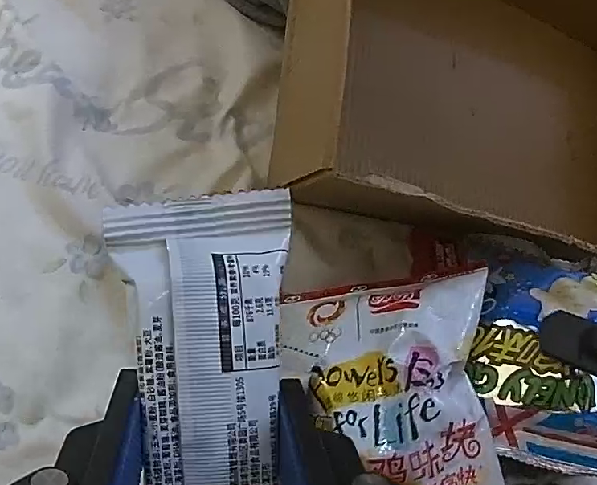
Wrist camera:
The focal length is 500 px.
- What's nearer the camera in this picture, the white chip bag at (406, 393) or the floral bedsheet at (13, 136)?
A) the white chip bag
B) the floral bedsheet
- A)
- What's nearer the camera in this picture, the open cardboard box at (485, 88) or the spot at (353, 363)?
A) the open cardboard box at (485, 88)
B) the spot at (353, 363)
- B)
- What's nearer the camera in this picture, the spot at (385, 246) or the spot at (263, 464)?
A) the spot at (263, 464)
B) the spot at (385, 246)
- A)
- What's nearer the camera in this picture, the spot at (257, 223) or the spot at (136, 26)?
A) the spot at (257, 223)
B) the spot at (136, 26)
- A)
- Find the depth of the spot at (307, 342).
A) 28.4 cm
B) 19.4 cm
- B)
- Find the distance between the floral bedsheet at (13, 136) and the spot at (263, 464).
A) 20.7 cm
B) 41.1 cm
C) 29.1 cm
D) 14.7 cm
- A)
- Could you work out the distance between the open cardboard box at (485, 88) and the spot at (1, 327)?
A) 30.8 cm
B) 21.8 cm
- A)
